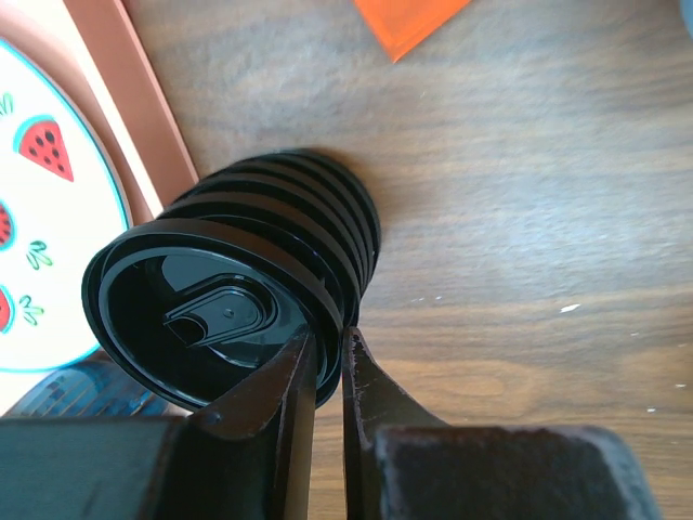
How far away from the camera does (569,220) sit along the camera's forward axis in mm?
221

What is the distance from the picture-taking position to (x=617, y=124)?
201mm

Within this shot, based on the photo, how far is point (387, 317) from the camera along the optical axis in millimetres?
258

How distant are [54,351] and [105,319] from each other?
0.559 feet

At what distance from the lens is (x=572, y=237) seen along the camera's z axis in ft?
0.73

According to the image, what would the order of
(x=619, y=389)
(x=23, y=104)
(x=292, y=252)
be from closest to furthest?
(x=292, y=252) → (x=23, y=104) → (x=619, y=389)

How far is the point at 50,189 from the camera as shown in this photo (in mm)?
229

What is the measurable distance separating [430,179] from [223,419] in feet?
0.59

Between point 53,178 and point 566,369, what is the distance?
0.31 m

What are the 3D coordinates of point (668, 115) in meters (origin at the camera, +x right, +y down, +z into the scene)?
(0.149, -0.070, 0.197)

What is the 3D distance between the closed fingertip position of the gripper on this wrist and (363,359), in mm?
39

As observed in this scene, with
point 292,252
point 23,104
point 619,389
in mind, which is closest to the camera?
point 292,252

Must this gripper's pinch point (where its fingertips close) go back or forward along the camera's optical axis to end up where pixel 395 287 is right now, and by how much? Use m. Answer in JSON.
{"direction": "forward", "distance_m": 0.101}

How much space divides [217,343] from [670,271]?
233mm

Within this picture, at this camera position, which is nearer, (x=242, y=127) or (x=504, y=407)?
(x=242, y=127)

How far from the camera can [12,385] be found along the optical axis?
0.29m

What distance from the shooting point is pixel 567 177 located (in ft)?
0.70

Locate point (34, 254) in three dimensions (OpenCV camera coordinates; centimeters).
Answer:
(-18.9, -0.6, 24.6)

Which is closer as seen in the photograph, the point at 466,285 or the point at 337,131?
the point at 337,131

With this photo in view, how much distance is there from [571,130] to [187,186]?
7.97 inches

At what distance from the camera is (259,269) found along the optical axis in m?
0.12

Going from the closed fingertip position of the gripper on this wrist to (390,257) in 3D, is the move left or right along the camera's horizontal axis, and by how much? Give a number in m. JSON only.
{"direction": "right", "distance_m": 0.029}

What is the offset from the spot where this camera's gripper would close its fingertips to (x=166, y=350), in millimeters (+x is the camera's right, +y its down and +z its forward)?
(-62, 8, 8)

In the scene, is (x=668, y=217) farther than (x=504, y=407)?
No

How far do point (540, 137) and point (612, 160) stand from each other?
3.7 centimetres

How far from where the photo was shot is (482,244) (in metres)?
0.23

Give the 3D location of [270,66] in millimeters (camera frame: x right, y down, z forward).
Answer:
(-43, -100, 214)
